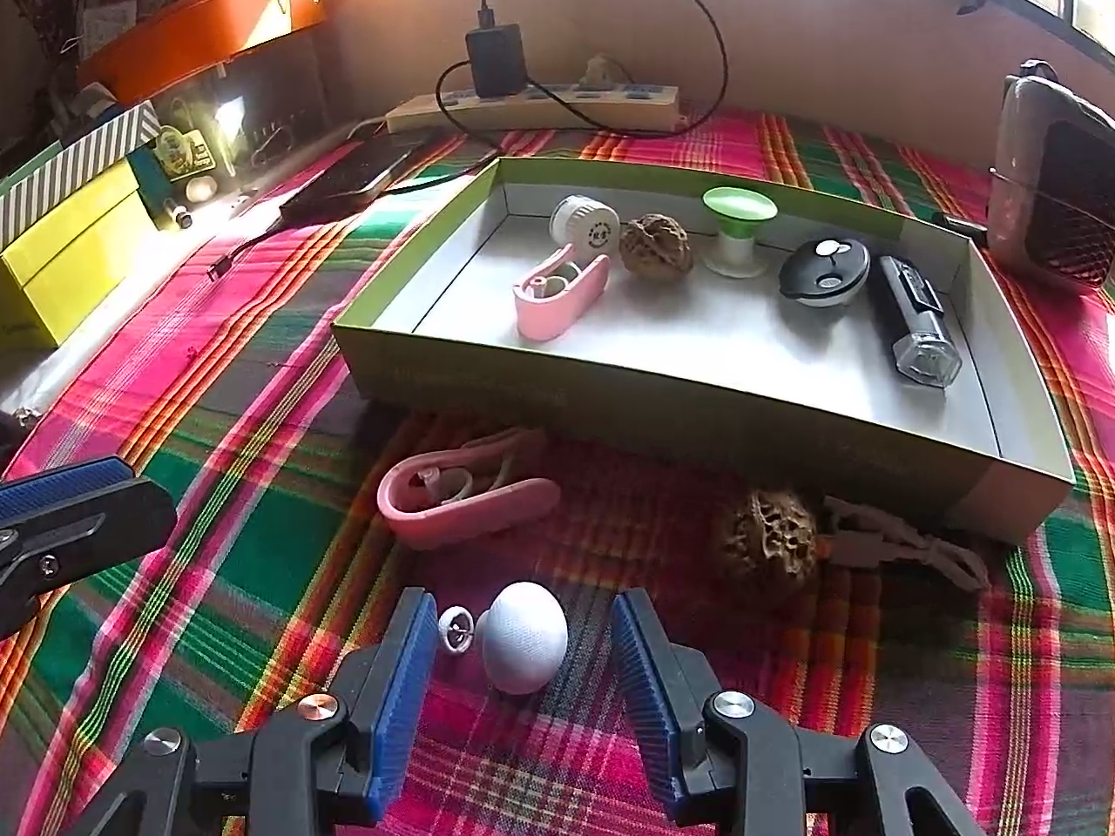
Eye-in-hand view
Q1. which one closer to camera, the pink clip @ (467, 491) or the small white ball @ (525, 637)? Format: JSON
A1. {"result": "small white ball"}

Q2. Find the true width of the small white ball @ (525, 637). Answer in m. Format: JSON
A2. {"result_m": 0.020}

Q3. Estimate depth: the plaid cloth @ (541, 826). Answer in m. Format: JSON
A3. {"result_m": 0.101}

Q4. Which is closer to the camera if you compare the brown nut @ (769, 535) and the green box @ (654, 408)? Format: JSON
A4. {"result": "brown nut"}

